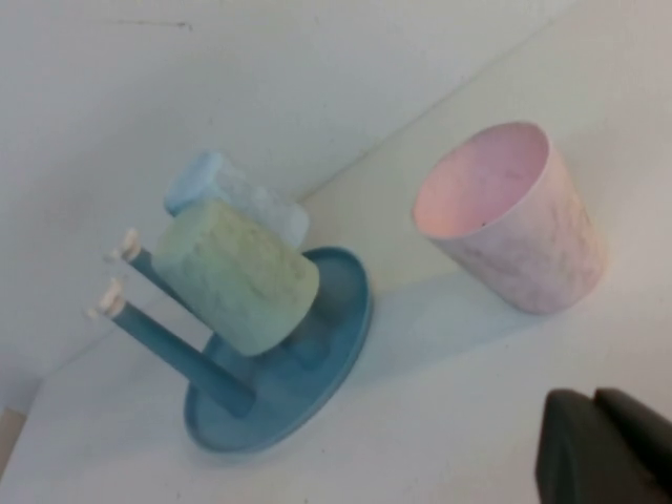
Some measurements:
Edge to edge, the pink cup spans 6.9 cm.
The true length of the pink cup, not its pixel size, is 10.7 cm.
